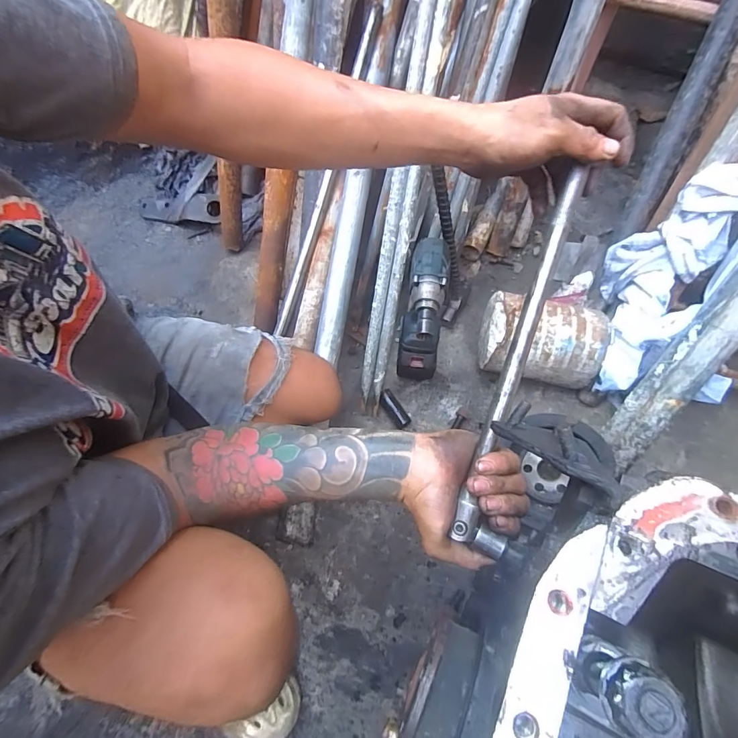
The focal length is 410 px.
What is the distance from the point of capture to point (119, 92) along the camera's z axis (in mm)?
260

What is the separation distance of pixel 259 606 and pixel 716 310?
638mm

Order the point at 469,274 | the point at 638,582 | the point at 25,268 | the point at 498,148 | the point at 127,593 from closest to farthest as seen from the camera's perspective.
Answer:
the point at 638,582, the point at 25,268, the point at 127,593, the point at 498,148, the point at 469,274

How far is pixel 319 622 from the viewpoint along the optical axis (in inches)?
25.64

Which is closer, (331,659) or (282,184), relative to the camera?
(331,659)

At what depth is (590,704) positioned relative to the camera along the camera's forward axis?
0.678ft

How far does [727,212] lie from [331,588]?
2.626 ft

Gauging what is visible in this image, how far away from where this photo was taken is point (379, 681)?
2.022 ft

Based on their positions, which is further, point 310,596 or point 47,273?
point 310,596

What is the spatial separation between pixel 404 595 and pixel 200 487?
0.473 meters

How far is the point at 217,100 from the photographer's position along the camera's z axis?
0.306 meters

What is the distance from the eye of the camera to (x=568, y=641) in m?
0.205

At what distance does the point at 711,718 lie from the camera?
0.277 m

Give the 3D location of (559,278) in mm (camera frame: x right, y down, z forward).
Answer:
(425, -202, 906)

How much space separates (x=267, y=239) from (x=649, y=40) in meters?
1.263

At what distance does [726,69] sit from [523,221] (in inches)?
14.82

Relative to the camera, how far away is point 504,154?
1.047 ft

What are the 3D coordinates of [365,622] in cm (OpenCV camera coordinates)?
(-0.6, 40.7, 65.3)

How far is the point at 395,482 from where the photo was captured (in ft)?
1.055

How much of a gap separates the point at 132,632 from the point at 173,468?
11.8 cm

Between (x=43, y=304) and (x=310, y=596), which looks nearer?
(x=43, y=304)

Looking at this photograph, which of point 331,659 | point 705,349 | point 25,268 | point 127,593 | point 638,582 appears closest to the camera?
point 638,582

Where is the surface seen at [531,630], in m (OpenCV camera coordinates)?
(0.084, 0.134, 0.209)
